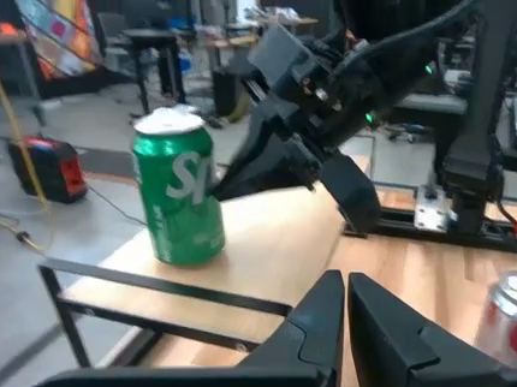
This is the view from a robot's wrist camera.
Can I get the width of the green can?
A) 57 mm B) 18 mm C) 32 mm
A) 57 mm
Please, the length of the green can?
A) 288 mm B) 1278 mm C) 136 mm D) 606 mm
C) 136 mm
